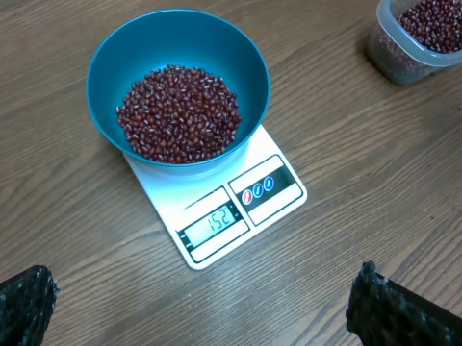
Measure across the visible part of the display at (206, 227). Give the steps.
Physical span ~ 5.2 cm
Edge pixels: (188, 239), (231, 212)
Apparent span = sqrt((231 - 188)**2 + (239 - 212)**2) = 51 px
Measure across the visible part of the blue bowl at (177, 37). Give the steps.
Physical span ~ 16.6 cm
Edge pixels: (87, 87), (269, 87)
Apparent span = 269 - 87 = 182 px
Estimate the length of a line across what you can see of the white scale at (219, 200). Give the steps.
Physical span ~ 15.1 cm
Edge pixels: (160, 214), (276, 145)
Apparent span = sqrt((276 - 160)**2 + (214 - 145)**2) = 135 px
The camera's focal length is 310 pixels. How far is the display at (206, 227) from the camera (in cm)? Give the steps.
Distance = focal length * physical span / apparent span = 310 * 5.2 / 51 = 31.6 cm
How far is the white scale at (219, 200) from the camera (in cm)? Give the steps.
Distance = focal length * physical span / apparent span = 310 * 15.1 / 135 = 34.7 cm
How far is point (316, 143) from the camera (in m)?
0.384
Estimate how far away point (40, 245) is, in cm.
33.0
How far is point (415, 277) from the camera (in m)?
0.337
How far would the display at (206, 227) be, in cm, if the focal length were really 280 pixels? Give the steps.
Distance = focal length * physical span / apparent span = 280 * 5.2 / 51 = 28.5 cm
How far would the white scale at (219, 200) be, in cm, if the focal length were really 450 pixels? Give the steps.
Distance = focal length * physical span / apparent span = 450 * 15.1 / 135 = 50.3 cm
